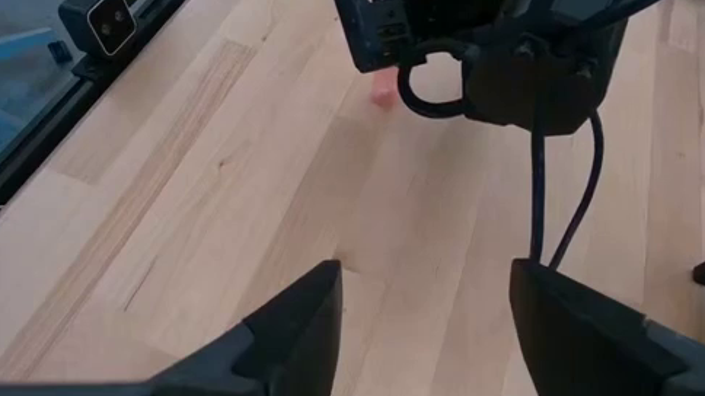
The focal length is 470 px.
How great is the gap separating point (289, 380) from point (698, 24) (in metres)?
0.656

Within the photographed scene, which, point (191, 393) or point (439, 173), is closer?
point (191, 393)

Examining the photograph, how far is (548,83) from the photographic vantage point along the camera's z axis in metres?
0.207

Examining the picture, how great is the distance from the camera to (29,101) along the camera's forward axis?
54.71 inches

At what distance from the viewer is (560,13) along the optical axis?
18.4 centimetres

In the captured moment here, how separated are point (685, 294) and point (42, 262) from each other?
1.570 ft

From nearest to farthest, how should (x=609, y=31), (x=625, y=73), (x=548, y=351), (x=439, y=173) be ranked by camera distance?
(x=548, y=351) → (x=609, y=31) → (x=439, y=173) → (x=625, y=73)

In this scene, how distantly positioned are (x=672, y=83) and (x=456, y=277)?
335 millimetres

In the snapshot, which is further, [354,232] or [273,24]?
[273,24]

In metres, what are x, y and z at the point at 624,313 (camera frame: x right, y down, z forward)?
(0.044, 0.019, 0.073)

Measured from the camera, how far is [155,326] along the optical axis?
31.9 centimetres

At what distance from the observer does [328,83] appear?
1.425ft

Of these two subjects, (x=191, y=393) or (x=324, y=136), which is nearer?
(x=191, y=393)

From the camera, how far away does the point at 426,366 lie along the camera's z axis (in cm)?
31.7

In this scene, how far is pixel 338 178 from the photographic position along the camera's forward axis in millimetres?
386

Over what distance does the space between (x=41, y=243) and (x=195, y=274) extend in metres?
0.111

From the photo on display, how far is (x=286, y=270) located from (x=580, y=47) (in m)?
0.239

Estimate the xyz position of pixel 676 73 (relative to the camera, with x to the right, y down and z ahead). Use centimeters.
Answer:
(34.6, -13.3, 47.8)

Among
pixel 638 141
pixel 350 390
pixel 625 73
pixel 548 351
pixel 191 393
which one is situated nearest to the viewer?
pixel 191 393

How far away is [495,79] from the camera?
0.218 meters

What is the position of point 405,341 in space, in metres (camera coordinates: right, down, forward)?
(0.037, 0.099, 0.324)

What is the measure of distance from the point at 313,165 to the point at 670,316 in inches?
11.94

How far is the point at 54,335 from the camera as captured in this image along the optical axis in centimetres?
31.3
